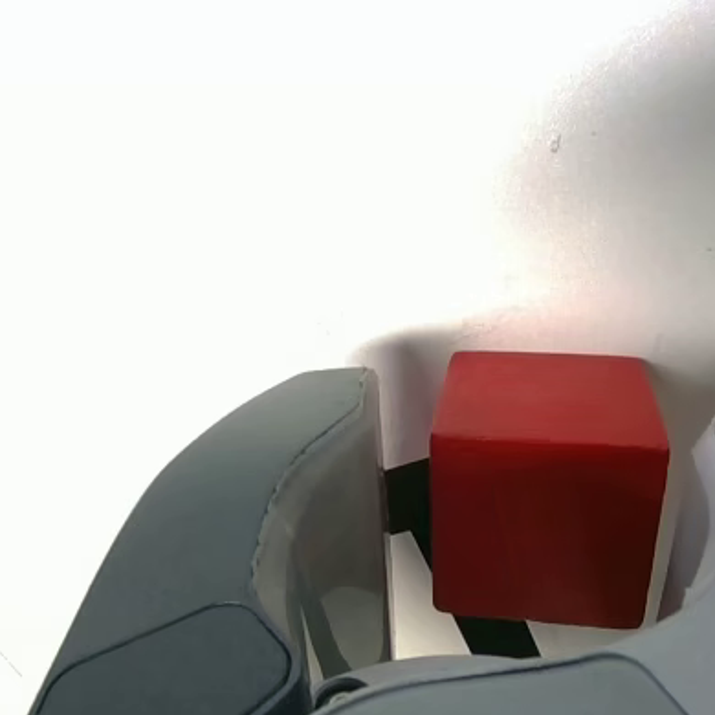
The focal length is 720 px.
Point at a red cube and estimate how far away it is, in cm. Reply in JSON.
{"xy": [549, 495], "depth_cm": 12.2}
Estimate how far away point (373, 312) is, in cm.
15.7
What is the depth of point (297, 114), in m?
0.141
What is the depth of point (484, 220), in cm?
14.3
